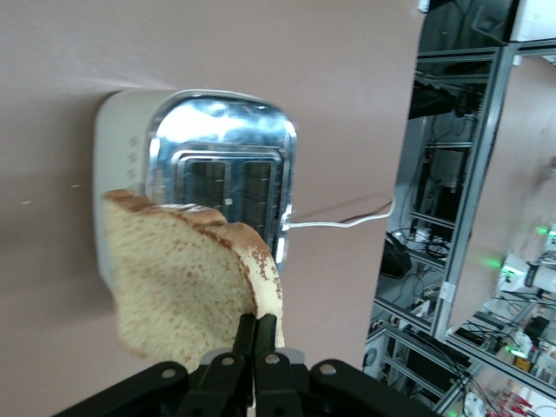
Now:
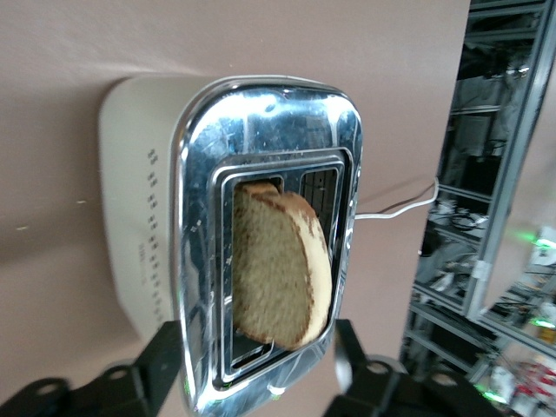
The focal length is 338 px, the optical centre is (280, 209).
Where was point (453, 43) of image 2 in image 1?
[404, 81]
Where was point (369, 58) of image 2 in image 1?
[327, 89]
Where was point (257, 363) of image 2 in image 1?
hidden
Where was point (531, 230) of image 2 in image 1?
[496, 257]
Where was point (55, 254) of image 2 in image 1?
[49, 228]
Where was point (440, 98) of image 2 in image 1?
[394, 126]
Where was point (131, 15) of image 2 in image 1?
[127, 44]
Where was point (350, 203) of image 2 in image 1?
[284, 191]
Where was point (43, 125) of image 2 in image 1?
[52, 122]
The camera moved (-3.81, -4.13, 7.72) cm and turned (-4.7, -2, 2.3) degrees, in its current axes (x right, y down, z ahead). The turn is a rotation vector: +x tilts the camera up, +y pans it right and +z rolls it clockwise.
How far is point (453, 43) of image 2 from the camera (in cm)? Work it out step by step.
Same point in image 1: (404, 81)
Lens distortion: small
Without the rotation = (404, 81) rotated by (4.7, 2, -2.3) degrees = (416, 41)
Disparity in x = 416 - 453 = -37 px
Pixels from centre = 416 - 280 = 136 px
Depth = (focal length * move right - pixels from centre * move ahead) / disparity = (338 * (-3.81) - 136 * 7.72) / (-37) = (-1287.78 - 1049.92) / (-37) = -2337.7 / (-37) = 63.2 cm
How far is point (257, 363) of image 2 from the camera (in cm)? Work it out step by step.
Same point in image 1: hidden, so can't triangulate
Estimated depth ≈ 24.8 cm
